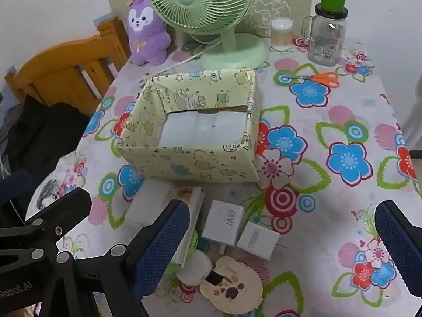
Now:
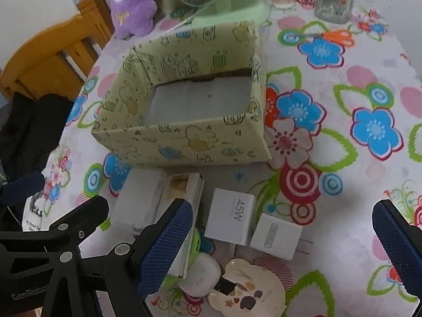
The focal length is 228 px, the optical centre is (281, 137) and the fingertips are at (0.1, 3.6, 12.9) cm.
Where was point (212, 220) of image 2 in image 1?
[208, 224]
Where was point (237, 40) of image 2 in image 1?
[238, 83]
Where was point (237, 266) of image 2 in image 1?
[226, 262]
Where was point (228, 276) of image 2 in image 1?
[217, 270]
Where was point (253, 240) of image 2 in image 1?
[240, 241]
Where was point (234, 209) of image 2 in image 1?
[227, 216]
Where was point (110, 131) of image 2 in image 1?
[132, 147]
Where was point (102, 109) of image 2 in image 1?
[125, 128]
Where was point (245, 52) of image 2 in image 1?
[244, 93]
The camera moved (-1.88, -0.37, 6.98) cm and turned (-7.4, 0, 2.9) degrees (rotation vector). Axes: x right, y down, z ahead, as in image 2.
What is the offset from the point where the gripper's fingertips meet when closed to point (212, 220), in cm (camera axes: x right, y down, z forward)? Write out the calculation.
In image 1: (208, 224)
Lens distortion: too large to triangulate
Depth ≈ 22.0 cm
Right of the camera ≈ -7.3 cm
Down from the camera ≈ 8.7 cm
From the fingertips = (right, down, depth) - fingertips = (-7.3, 8.7, 22.0) - (0.1, 3.6, 12.9) = (-7.4, 5.1, 9.1) cm
Would the fingertips close on that exact spot? no
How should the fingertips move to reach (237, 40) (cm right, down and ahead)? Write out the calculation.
In image 1: (238, 83)
Lens distortion: too large to triangulate
Depth ≈ 27.9 cm
Right of the camera ≈ -5.8 cm
Down from the camera ≈ -12.9 cm
From the fingertips = (right, down, depth) - fingertips = (-5.8, -12.9, 27.9) - (0.1, 3.6, 12.9) = (-5.9, -16.5, 15.0) cm
Would the fingertips close on that exact spot? no
